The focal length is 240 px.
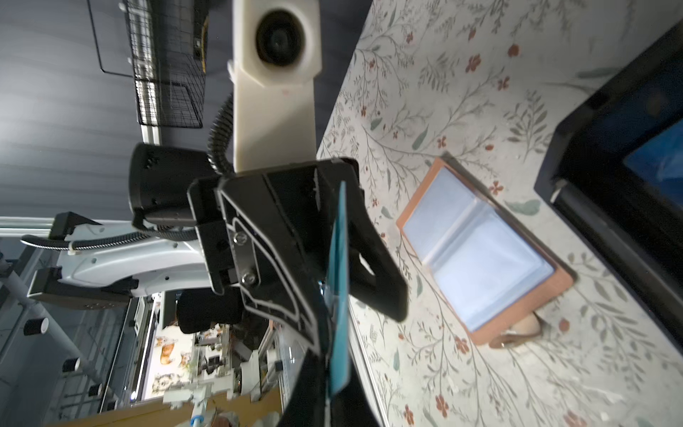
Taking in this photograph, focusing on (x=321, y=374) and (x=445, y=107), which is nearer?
(x=321, y=374)

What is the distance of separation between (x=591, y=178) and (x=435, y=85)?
0.629ft

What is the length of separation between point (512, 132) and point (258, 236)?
0.24 meters

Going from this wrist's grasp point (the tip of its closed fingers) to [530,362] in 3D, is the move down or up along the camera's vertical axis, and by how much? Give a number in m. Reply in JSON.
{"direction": "down", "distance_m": 0.065}

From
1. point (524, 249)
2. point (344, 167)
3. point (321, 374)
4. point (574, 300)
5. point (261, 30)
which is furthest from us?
point (524, 249)

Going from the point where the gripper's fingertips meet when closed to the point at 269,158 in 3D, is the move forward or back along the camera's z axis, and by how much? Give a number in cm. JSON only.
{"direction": "forward", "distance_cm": 3.4}

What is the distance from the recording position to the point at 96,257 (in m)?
0.27

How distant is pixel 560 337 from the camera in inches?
7.03

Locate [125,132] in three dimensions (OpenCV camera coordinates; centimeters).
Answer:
(-43.5, -15.1, 50.6)

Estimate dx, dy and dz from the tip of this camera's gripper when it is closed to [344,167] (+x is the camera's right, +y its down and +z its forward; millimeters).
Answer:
(7, -73, 39)

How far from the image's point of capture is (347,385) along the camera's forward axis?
2.42 inches

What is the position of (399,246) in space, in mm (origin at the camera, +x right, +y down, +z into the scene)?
(97, 48, 336)

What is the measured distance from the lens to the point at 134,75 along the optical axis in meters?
0.42

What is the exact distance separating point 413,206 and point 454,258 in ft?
0.26

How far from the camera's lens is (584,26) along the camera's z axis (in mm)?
176

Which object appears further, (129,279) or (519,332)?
(129,279)

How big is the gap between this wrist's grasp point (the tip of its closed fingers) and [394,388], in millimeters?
308

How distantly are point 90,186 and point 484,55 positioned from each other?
0.80m

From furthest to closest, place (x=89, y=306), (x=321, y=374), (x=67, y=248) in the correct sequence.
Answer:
1. (x=89, y=306)
2. (x=67, y=248)
3. (x=321, y=374)

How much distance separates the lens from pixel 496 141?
228 millimetres

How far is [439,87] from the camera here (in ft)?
0.95

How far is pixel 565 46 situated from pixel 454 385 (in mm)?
302

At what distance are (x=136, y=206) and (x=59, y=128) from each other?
525 millimetres

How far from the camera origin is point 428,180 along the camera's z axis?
0.940ft

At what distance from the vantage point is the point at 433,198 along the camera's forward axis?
27.9 cm

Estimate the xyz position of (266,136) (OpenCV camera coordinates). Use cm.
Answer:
(-3.3, -3.4, 12.2)

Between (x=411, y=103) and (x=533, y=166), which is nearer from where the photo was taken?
(x=533, y=166)
